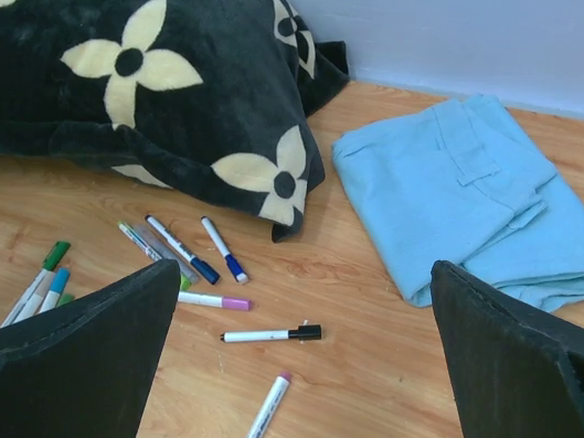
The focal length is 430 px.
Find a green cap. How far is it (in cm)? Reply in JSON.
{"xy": [55, 254], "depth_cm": 52.2}
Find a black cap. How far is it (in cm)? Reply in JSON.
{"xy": [309, 332], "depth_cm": 43.4}
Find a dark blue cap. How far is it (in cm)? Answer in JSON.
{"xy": [205, 275], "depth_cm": 48.7}
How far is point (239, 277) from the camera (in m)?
0.48
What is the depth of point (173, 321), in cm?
46.6
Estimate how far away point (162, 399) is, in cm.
41.8
